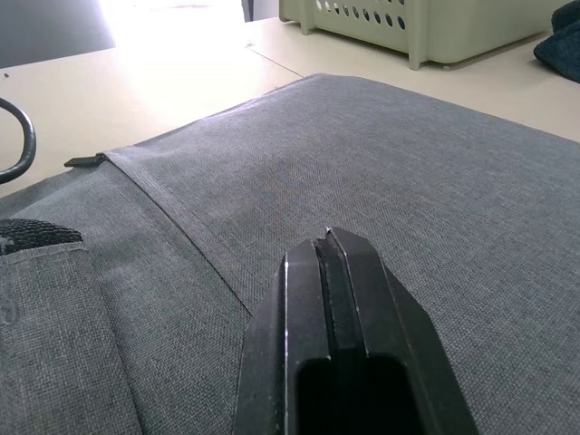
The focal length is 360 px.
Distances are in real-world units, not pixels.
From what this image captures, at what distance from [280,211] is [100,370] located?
0.085m

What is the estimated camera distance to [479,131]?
7.89 inches

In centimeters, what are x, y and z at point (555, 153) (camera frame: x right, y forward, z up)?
(13.4, 17.8, 3.2)

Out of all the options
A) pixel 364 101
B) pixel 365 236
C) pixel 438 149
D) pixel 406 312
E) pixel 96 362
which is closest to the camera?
pixel 406 312

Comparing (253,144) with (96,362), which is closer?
(96,362)

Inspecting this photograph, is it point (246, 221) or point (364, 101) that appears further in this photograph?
point (364, 101)

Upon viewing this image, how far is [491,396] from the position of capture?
0.086 metres

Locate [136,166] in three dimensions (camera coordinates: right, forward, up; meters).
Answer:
(-0.083, 0.188, 0.027)

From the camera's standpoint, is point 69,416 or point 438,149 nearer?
point 69,416

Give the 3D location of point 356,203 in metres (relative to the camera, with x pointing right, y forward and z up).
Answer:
(0.028, 0.151, 0.005)

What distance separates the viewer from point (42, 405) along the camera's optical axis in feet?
0.263

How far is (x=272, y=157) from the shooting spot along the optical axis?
189 millimetres

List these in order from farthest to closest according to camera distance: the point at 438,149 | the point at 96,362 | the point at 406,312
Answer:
the point at 438,149 → the point at 96,362 → the point at 406,312

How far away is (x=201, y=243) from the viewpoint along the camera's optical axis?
5.08 inches

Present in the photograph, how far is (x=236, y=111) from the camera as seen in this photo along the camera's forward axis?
25.3cm

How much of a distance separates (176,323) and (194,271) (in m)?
0.018

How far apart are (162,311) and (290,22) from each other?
1.949ft

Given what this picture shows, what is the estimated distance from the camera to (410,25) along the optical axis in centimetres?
35.0

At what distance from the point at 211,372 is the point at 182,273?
3.5 centimetres

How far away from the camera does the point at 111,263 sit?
0.467ft

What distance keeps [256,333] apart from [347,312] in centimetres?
1.8

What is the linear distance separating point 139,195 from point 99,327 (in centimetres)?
7.7

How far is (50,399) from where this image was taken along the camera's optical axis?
0.081 m
